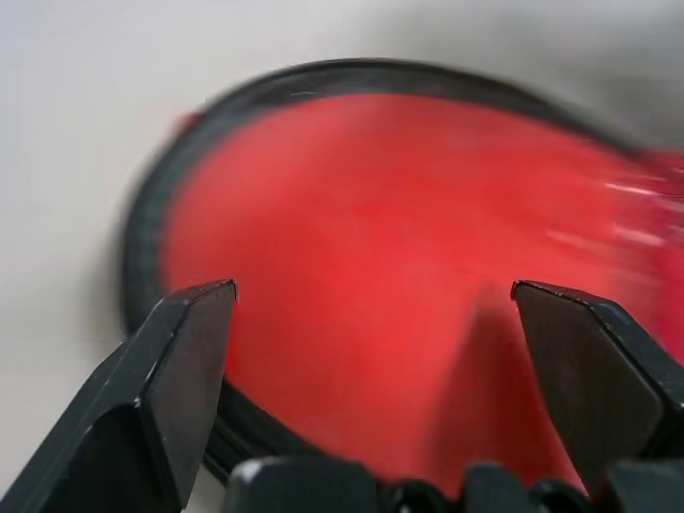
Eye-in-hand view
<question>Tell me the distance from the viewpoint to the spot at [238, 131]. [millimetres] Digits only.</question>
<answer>150</answer>
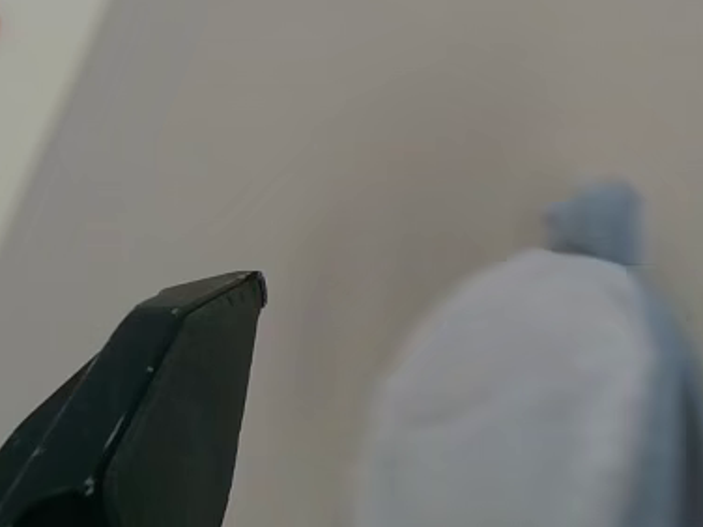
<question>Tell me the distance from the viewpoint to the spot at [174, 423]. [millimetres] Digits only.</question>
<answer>75</answer>
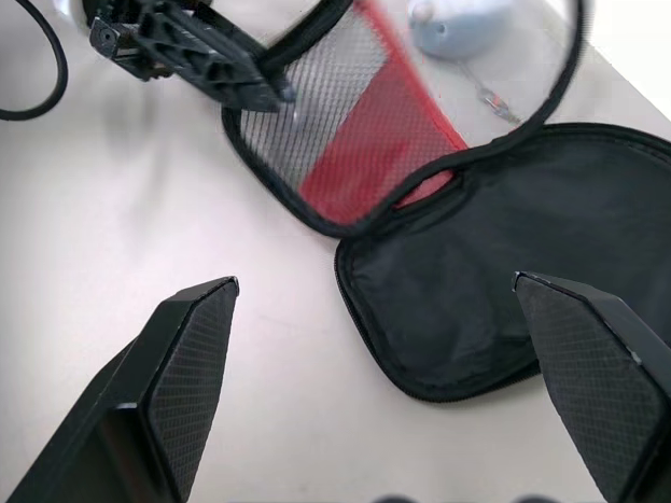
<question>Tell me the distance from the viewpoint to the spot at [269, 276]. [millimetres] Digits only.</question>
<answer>247</answer>
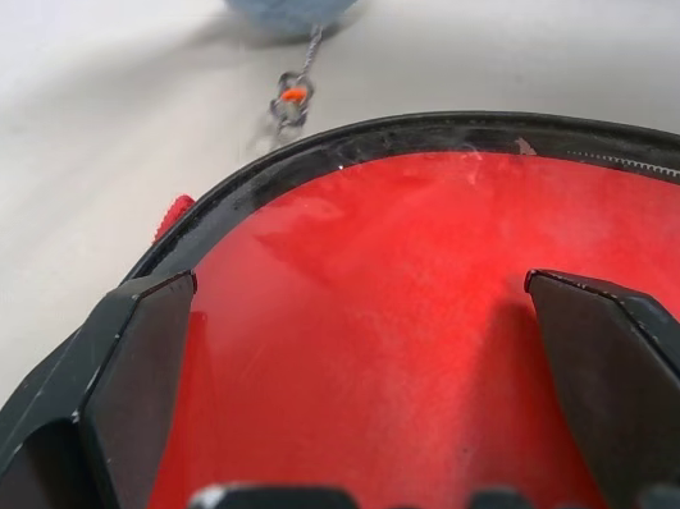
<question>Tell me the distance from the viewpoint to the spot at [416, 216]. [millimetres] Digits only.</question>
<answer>133</answer>
